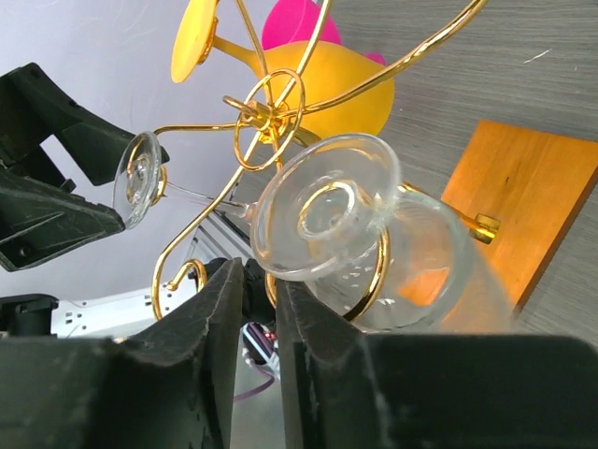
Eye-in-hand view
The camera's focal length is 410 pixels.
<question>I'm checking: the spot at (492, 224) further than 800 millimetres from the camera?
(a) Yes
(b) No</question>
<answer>b</answer>
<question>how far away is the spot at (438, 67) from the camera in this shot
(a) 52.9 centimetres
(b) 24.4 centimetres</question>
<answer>a</answer>
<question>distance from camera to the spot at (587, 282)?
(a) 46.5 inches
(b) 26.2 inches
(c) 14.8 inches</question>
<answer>c</answer>
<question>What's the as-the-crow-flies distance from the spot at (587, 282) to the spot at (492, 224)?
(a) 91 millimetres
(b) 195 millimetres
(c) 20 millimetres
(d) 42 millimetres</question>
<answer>a</answer>
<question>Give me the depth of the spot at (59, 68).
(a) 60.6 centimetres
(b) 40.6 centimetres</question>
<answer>a</answer>
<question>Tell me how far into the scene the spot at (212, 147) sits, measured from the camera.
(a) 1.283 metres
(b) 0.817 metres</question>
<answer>b</answer>
